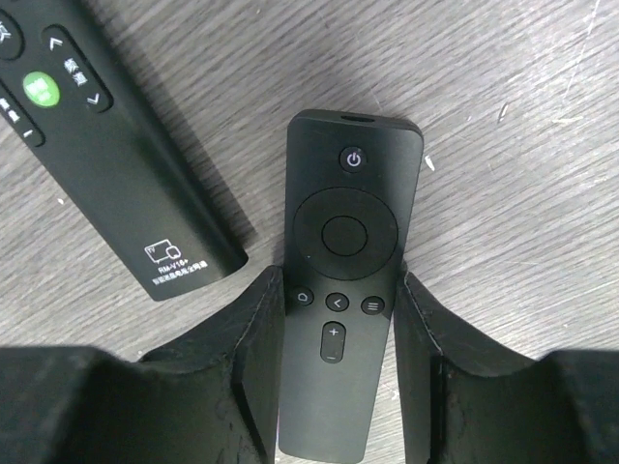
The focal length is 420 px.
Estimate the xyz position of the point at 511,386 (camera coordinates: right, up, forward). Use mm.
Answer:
(21, -16, 42)

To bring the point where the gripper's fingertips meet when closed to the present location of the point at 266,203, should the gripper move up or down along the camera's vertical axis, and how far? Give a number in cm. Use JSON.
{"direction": "up", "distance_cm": 2.7}

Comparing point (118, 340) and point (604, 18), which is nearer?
point (604, 18)

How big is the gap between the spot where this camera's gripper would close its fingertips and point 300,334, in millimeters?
25

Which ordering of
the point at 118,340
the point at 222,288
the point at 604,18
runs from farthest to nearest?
the point at 118,340, the point at 222,288, the point at 604,18

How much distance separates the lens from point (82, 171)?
5.24 inches

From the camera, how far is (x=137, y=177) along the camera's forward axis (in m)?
0.13

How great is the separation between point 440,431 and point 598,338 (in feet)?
0.40

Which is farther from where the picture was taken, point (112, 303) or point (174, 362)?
point (112, 303)

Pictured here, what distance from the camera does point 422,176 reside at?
0.424 ft

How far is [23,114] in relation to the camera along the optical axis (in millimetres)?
125

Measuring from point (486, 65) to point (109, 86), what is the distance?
4.08 inches

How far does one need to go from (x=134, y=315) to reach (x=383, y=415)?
11.4 cm

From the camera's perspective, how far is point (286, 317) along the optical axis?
12.1 centimetres

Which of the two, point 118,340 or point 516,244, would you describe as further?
point 118,340

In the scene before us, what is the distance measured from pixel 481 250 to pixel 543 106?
1.96 inches

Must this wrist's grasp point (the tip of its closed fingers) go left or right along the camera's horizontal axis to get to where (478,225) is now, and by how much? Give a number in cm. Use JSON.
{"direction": "right", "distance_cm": 4.4}

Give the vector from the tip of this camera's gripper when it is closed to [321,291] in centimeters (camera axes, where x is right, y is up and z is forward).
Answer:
(-0.8, -0.3, -0.9)

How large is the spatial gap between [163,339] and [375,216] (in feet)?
0.36

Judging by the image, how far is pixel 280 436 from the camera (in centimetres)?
17.8

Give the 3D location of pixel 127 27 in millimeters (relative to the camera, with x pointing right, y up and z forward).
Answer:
(-51, 58, 123)

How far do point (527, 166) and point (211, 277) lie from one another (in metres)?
0.11

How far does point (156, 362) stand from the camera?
0.230ft

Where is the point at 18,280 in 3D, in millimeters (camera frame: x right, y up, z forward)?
(-113, -19, 175)

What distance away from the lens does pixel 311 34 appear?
0.379 ft

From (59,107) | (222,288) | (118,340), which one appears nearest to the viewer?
(59,107)

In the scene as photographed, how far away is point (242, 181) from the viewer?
14.0 centimetres
